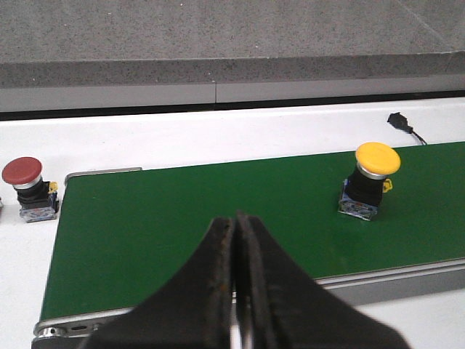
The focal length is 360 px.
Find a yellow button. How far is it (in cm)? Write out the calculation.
Location: (376, 158)
Edges: (357, 158), (399, 158)
Size in the image = 399 - 357 = 42 px
True size ≈ 3.8 cm
Depth = focal length * true size / size in the image = 360 * 3.8 / 42 = 32.6 cm
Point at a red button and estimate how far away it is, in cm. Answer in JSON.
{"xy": [22, 171], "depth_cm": 37.4}
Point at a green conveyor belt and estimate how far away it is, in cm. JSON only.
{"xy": [131, 227], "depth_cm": 33.8}
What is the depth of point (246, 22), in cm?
60.0
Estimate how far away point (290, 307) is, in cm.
6.6
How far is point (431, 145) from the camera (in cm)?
44.2
